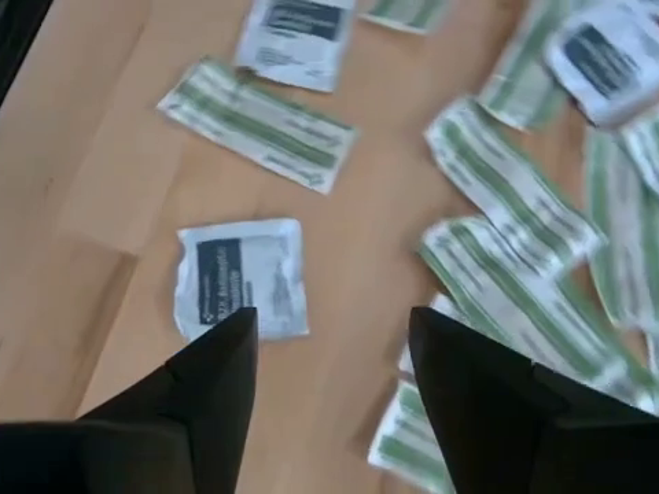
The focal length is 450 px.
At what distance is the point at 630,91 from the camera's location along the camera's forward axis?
0.211 meters

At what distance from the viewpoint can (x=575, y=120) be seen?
20.8 cm

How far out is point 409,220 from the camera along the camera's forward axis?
19.7 cm

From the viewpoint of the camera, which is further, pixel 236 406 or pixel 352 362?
pixel 352 362

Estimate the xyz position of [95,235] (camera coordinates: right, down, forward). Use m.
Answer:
(-0.105, -0.005, 0.192)

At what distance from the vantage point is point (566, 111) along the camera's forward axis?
209 mm

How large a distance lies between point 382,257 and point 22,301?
0.159 metres

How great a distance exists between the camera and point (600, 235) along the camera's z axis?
0.648ft

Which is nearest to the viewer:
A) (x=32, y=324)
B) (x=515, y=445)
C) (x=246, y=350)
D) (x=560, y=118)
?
(x=515, y=445)

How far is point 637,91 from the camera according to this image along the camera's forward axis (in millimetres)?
212

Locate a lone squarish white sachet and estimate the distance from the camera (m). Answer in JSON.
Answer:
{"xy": [239, 279], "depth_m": 0.188}

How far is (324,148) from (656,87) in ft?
0.507

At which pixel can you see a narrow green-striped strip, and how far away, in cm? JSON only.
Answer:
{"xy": [254, 126], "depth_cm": 20.4}

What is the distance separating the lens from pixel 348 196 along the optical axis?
198mm

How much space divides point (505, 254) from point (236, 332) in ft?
0.467

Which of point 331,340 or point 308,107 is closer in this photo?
point 331,340

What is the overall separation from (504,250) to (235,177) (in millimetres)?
121

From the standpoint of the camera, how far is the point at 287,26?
0.704 feet

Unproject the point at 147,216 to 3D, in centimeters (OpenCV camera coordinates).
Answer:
(-8.2, -1.4, 19.4)
